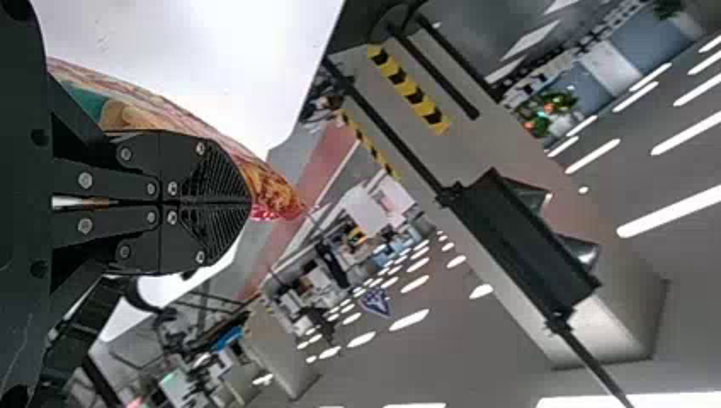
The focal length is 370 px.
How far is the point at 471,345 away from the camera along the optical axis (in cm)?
428.9

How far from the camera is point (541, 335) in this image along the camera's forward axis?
9.018 feet

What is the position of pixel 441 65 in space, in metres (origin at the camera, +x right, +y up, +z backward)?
(0.678, 1.154, -3.097)

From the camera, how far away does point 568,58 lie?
1165.0 centimetres

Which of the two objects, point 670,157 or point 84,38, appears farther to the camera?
point 670,157

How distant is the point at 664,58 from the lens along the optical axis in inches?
455.30

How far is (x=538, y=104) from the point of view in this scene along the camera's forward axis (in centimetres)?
993.4

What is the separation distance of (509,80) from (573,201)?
687.8 centimetres

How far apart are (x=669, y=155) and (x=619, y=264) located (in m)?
3.375

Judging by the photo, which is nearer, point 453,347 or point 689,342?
point 689,342

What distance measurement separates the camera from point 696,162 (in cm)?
411.4

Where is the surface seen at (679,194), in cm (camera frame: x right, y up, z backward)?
(326.1, 7.8, -373.7)

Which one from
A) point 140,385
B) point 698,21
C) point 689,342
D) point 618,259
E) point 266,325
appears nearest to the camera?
point 689,342

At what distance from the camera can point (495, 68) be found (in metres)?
6.593

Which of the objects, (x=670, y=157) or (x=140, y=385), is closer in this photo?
(x=670, y=157)

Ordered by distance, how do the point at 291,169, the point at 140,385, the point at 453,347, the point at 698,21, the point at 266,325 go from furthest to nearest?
the point at 698,21
the point at 266,325
the point at 140,385
the point at 453,347
the point at 291,169

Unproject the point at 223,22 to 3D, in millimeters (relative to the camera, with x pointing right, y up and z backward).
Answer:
(-184, 241, -492)

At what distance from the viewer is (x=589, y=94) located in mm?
12922

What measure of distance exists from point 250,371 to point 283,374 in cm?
181.5

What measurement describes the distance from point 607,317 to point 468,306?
3324 millimetres

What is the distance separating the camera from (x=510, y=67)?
7533 mm

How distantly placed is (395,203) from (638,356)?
6507mm

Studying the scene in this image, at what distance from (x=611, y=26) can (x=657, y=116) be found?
701.0 cm
